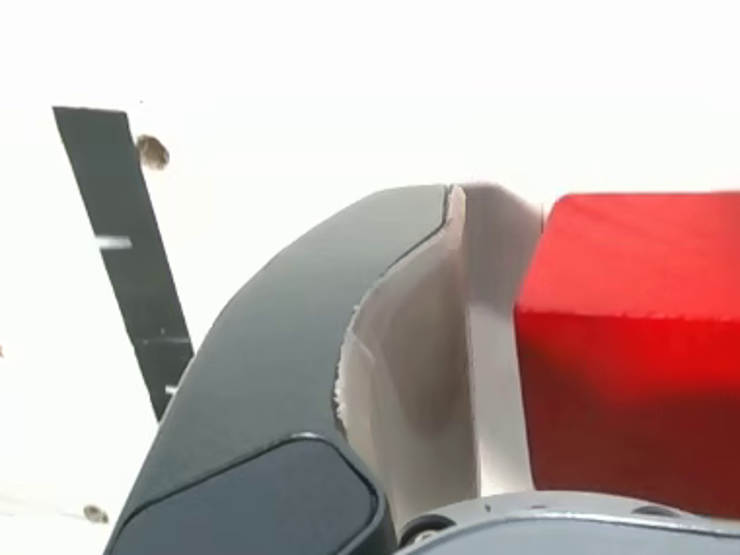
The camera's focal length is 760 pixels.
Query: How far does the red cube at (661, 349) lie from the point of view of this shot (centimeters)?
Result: 10.5 cm
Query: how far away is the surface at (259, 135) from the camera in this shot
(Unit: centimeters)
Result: 16.3 cm
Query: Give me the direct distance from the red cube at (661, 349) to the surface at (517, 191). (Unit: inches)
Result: 2.0 in
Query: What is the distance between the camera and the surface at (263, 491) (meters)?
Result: 0.072 m
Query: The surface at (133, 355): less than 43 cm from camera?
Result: yep
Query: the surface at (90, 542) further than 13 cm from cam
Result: yep
